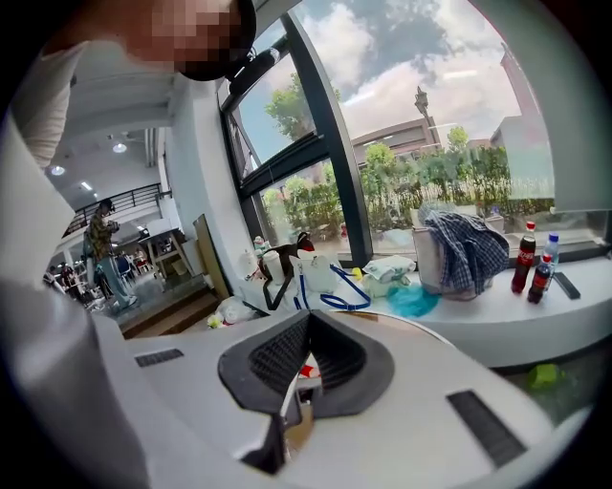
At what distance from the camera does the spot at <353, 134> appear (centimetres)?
It's about 57.5 centimetres away.
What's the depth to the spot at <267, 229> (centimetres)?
Around 131.9 centimetres.
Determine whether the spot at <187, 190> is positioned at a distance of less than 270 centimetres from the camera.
yes
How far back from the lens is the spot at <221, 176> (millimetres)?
Estimated at 999 millimetres.
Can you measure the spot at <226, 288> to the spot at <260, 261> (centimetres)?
Somewhere around 79.8 centimetres.
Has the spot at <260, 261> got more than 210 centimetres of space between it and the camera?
no
